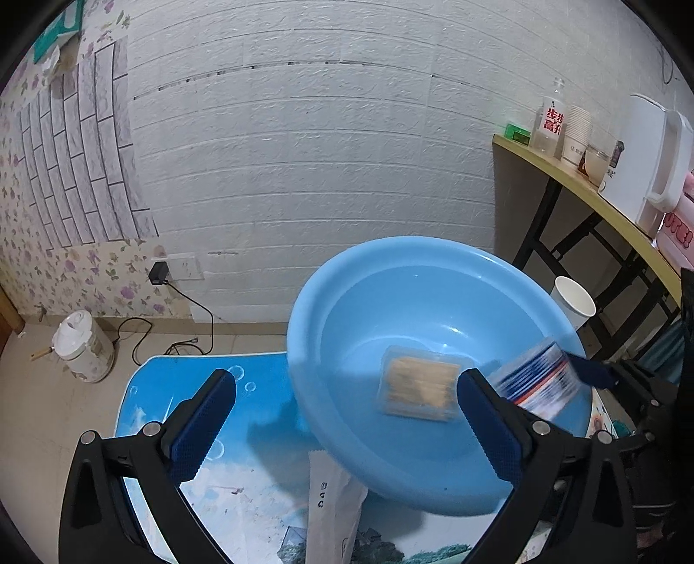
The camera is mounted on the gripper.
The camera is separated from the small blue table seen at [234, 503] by 15.3cm.
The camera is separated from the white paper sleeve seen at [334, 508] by 14.8cm.
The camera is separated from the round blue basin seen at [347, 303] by 24.4cm.
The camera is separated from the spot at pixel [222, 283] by 76.7cm.
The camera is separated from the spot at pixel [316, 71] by 40.1cm.
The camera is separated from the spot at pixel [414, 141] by 52.9cm.
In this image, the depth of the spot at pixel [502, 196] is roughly 63.7cm.
